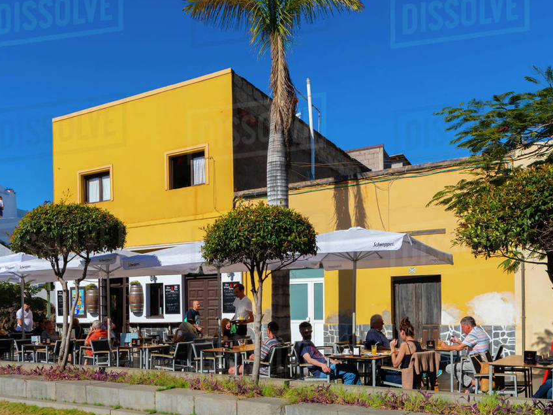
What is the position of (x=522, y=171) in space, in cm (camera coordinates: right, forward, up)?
(250, 613, 37)

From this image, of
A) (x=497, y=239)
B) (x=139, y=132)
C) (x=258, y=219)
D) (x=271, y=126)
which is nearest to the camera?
(x=497, y=239)

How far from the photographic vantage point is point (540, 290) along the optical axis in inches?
523

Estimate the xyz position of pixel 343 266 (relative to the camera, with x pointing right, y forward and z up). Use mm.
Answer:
(1435, 12923, -1284)

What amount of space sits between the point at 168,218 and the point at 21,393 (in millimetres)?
9889

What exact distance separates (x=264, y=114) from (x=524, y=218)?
14243 millimetres

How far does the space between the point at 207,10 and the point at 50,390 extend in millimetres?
8949

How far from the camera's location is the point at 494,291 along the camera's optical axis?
13734 mm

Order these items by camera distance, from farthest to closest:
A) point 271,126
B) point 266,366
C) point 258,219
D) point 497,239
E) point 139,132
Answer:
1. point 139,132
2. point 271,126
3. point 266,366
4. point 258,219
5. point 497,239

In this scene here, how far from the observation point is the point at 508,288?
1360cm

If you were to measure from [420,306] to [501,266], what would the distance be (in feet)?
9.80

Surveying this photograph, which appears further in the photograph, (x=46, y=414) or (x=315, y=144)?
(x=315, y=144)

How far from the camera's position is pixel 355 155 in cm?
2922

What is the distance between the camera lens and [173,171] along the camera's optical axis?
62.6 feet

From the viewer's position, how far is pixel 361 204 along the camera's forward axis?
15695mm

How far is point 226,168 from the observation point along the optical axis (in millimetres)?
17697

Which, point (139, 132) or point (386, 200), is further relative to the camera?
point (139, 132)

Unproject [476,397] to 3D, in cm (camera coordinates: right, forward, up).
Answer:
(224, 680, -212)

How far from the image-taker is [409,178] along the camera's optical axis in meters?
15.0

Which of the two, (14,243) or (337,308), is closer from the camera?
(14,243)

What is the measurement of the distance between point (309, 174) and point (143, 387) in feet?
47.2

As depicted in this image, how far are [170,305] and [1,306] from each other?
11356 mm

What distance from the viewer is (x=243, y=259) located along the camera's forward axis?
8.77m
